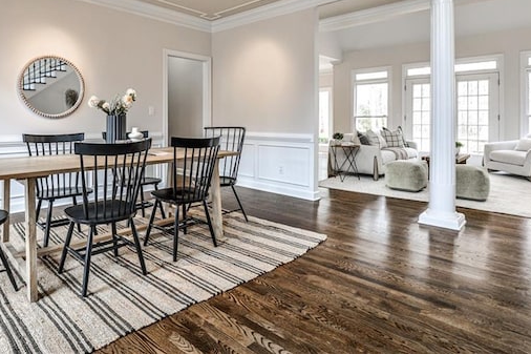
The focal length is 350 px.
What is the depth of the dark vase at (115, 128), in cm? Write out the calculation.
Edge pixels: (114, 114), (114, 141)
Actual size ≈ 22.8 cm
Apparent size = 141 − 114 = 27 px
Distance = focal length × actual size ÷ apparent size = 350 × 22.8 ÷ 27 = 295.6 cm
